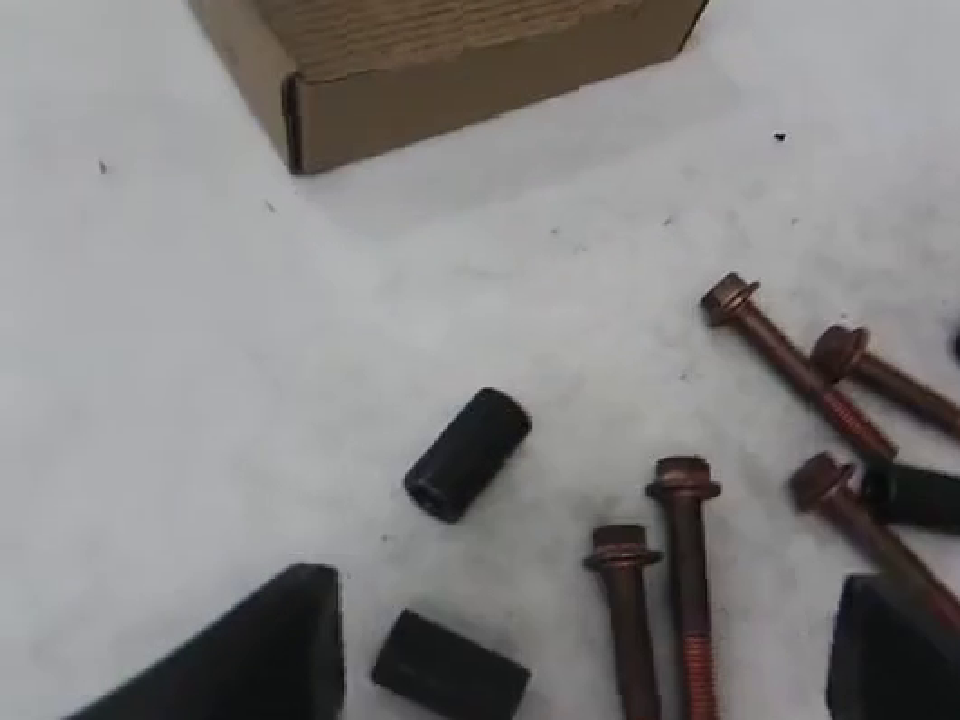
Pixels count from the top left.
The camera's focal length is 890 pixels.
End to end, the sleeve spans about three centimetres.
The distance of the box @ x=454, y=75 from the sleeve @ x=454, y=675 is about seventeen centimetres.
